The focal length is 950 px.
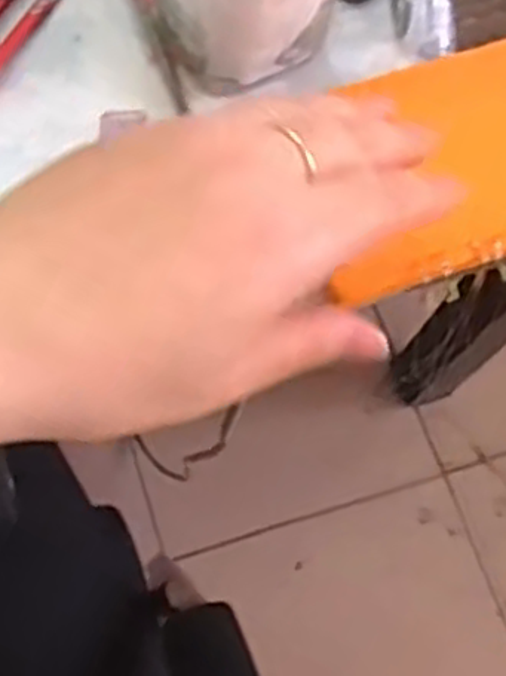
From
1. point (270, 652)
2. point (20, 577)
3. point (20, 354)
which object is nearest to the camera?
point (20, 354)

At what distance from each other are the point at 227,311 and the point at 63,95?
0.586ft

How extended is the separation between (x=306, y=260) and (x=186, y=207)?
0.033 meters

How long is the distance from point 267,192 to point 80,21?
0.626 ft

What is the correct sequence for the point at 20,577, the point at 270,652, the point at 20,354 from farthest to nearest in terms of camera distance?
the point at 270,652
the point at 20,577
the point at 20,354

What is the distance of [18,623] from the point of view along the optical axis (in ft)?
1.514

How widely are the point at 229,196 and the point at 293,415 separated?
798mm

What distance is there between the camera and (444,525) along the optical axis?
1016 mm

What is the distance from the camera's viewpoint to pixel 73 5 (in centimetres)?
38.5

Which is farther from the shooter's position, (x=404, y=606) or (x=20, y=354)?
(x=404, y=606)

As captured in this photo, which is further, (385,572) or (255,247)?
(385,572)

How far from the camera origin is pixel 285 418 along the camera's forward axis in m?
1.020

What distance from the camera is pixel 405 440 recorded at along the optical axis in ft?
3.400

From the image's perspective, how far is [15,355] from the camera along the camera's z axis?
224mm

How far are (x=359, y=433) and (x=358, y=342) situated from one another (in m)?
0.759

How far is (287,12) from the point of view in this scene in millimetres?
330

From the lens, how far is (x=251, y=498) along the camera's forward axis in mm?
999

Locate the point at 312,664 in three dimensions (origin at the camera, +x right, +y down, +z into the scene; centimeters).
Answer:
(5.6, 31.9, 97.6)

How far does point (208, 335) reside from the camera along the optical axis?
23.7 cm

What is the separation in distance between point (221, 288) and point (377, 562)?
81.8 cm

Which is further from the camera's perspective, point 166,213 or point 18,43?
point 18,43

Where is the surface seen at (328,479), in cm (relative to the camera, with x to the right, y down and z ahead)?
(7.7, 14.5, 101.9)

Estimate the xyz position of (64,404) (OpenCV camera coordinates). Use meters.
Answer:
(-0.046, 0.016, 0.233)
